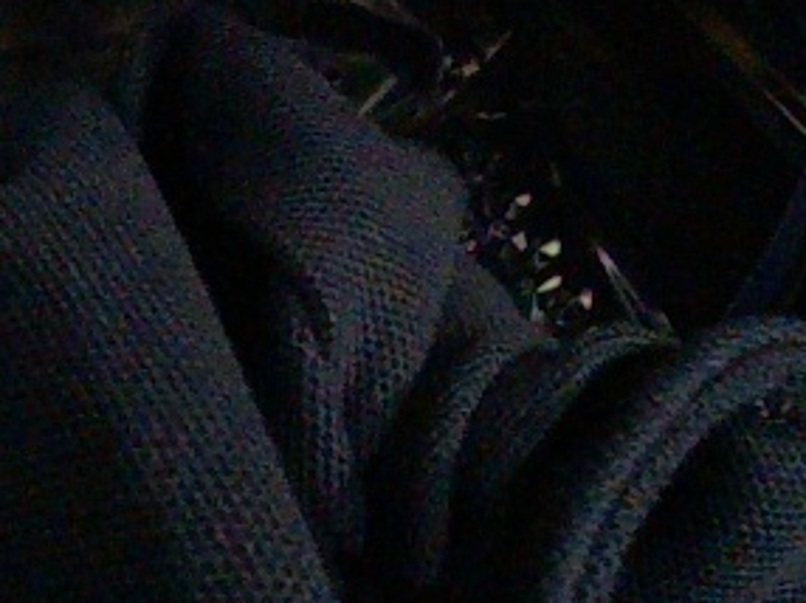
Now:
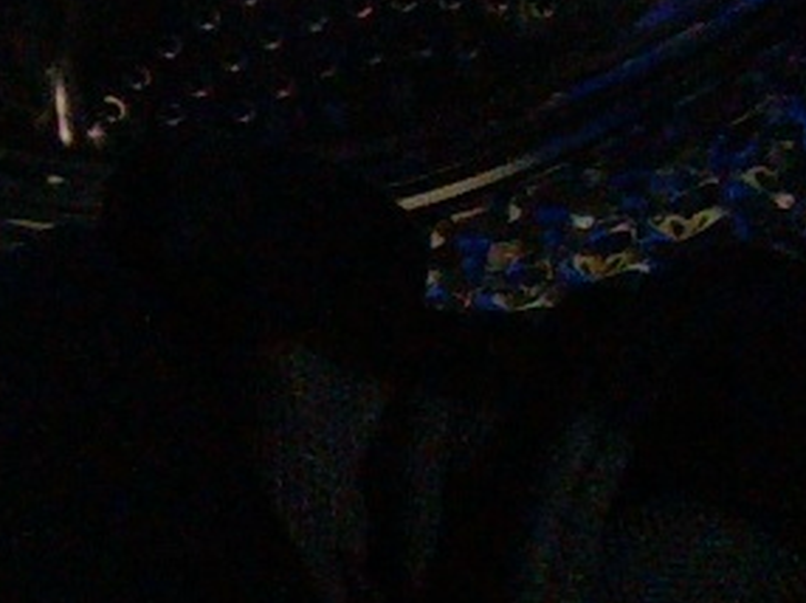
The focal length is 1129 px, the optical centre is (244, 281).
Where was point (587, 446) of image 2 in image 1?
on the gripper
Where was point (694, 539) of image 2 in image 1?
moved
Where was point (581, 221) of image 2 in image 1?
hidden
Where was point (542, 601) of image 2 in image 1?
on the gripper
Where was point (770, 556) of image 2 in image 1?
moved
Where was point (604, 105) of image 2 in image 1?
hidden
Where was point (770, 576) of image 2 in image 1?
moved
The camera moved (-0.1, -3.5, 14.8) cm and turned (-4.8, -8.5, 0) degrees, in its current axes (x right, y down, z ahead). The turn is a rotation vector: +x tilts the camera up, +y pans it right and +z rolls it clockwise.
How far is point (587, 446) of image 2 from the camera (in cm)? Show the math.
In image 1: it moves with the camera, so can't triangulate
Depth by eye ≈ 7.9 cm
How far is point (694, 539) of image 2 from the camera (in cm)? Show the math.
In image 1: it moved, so can't triangulate
Depth by eye ≈ 9.9 cm
